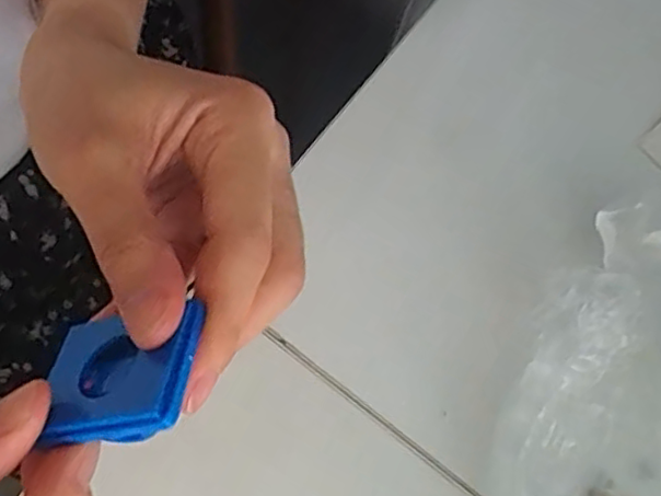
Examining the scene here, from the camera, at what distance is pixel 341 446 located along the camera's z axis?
10.86 inches

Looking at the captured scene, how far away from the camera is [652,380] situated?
277 mm

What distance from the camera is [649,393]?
0.914 ft

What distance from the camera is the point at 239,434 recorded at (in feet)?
0.905

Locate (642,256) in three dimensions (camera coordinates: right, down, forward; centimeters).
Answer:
(13.0, 0.3, 28.9)

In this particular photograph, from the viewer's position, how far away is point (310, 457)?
0.903 feet

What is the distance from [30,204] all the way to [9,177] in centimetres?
2.0

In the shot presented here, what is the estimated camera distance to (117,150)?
18.1 centimetres

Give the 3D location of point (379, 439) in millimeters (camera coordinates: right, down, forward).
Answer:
(19, 77, 276)

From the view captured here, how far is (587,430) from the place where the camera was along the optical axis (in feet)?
0.918

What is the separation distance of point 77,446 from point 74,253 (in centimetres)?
31.7

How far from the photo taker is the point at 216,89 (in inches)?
7.53

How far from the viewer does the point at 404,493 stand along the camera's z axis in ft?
0.888

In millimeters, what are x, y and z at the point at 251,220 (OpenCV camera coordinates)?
(-21, -7, 176)

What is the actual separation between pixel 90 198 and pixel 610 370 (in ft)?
0.693

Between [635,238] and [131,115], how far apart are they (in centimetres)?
21.4

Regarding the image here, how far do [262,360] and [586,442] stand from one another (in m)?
0.135

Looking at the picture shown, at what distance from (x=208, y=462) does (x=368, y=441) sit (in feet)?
0.212
